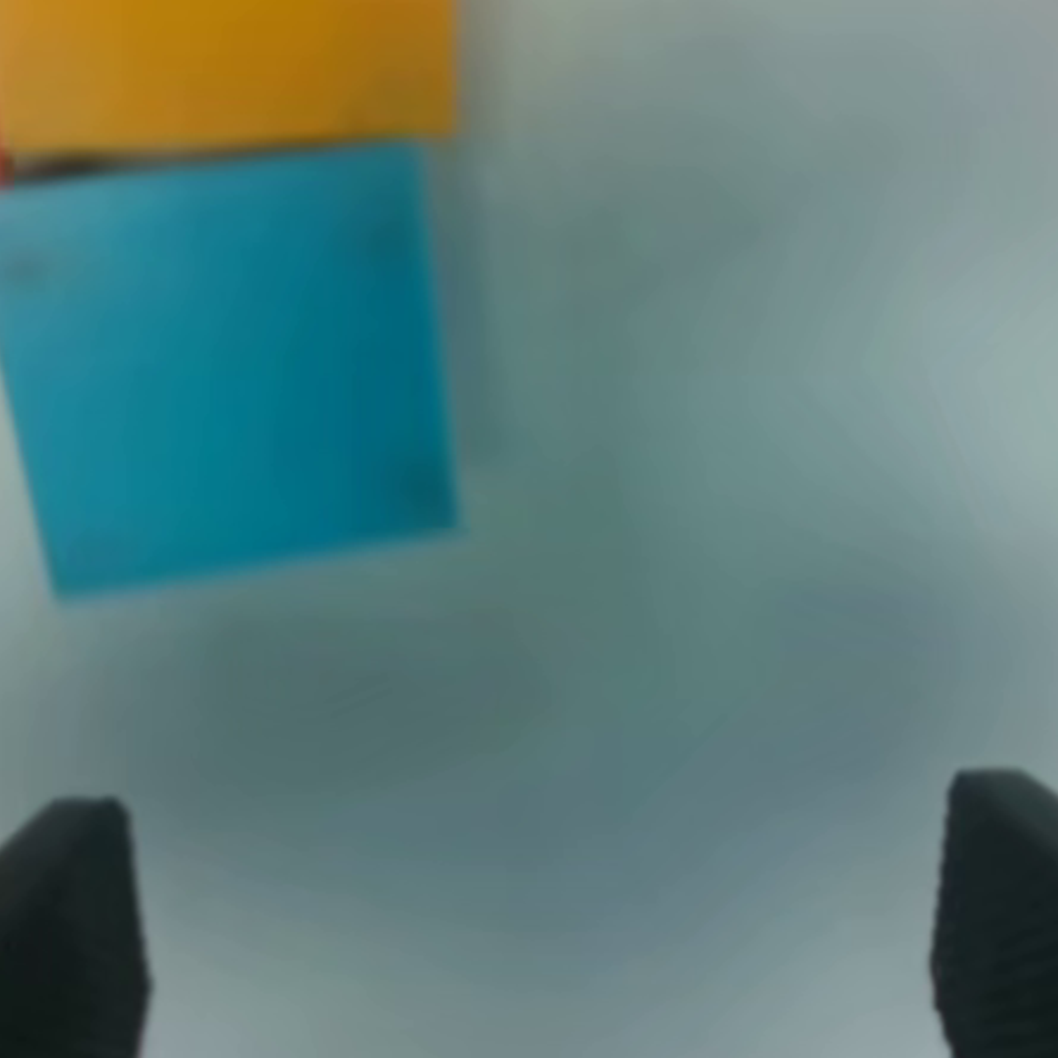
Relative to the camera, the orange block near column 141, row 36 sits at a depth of 12.0 centimetres.
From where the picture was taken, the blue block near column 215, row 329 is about 12.9 centimetres away.
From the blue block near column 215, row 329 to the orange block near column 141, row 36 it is 2.5 centimetres.
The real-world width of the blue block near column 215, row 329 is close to 3.8 centimetres.
